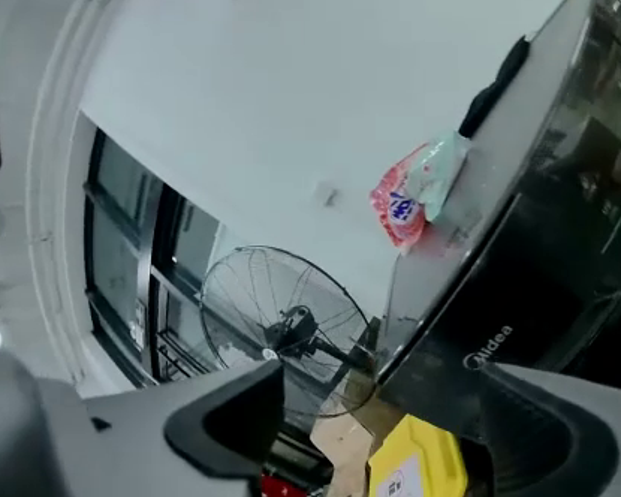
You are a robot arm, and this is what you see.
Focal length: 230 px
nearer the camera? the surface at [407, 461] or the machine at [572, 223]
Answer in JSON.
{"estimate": "machine at [572, 223]"}
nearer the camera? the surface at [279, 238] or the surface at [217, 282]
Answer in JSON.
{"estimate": "surface at [279, 238]"}
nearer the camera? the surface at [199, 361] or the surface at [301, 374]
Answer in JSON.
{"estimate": "surface at [301, 374]"}
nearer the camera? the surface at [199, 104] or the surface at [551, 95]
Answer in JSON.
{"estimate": "surface at [551, 95]"}
